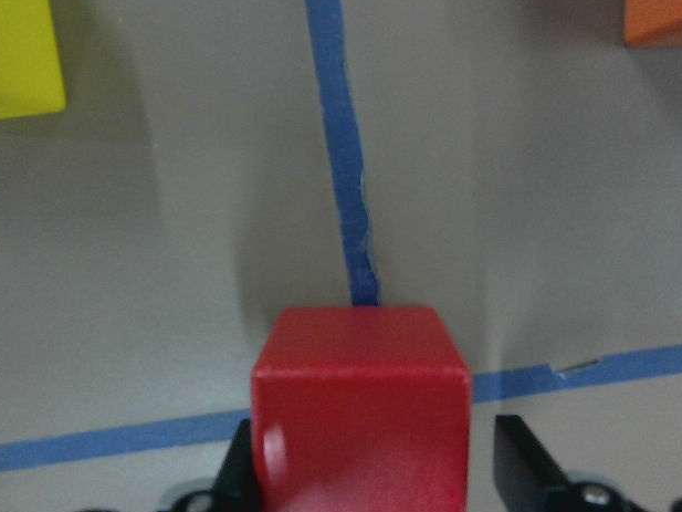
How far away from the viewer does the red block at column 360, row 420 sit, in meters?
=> The red block at column 360, row 420 lies at roughly 0.112 meters from the camera.
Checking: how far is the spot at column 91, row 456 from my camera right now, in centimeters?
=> The z-distance from the camera to the spot at column 91, row 456 is 17.1 centimeters.
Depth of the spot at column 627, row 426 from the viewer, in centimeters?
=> Relative to the camera, the spot at column 627, row 426 sits at a depth of 16.6 centimeters.
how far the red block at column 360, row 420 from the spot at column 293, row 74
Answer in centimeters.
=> The segment joining the red block at column 360, row 420 and the spot at column 293, row 74 has a length of 9.6 centimeters.
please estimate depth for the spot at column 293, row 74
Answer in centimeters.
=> Looking through the camera, the spot at column 293, row 74 is about 14.6 centimeters away.
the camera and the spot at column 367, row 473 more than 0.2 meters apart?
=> No.
